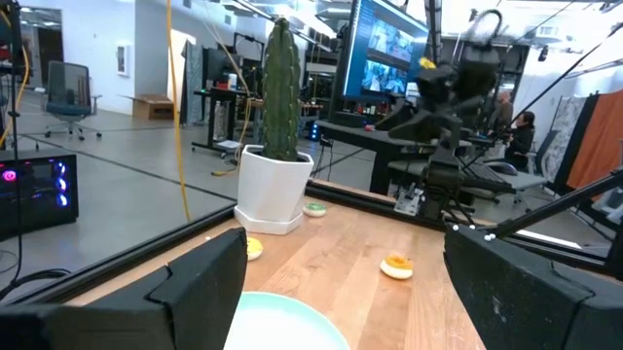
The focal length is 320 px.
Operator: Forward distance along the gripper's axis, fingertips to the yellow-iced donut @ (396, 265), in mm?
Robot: 324 millimetres
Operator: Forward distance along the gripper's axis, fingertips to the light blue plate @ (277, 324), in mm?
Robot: 173 millimetres
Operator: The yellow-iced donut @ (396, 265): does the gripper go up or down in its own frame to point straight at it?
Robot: down
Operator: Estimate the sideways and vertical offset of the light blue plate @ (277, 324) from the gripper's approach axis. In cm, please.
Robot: left 5.1 centimetres and down 21.4 centimetres
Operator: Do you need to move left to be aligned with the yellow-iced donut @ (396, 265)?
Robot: no
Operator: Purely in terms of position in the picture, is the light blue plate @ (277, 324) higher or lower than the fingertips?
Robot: lower
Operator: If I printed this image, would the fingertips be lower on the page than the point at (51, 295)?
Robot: no
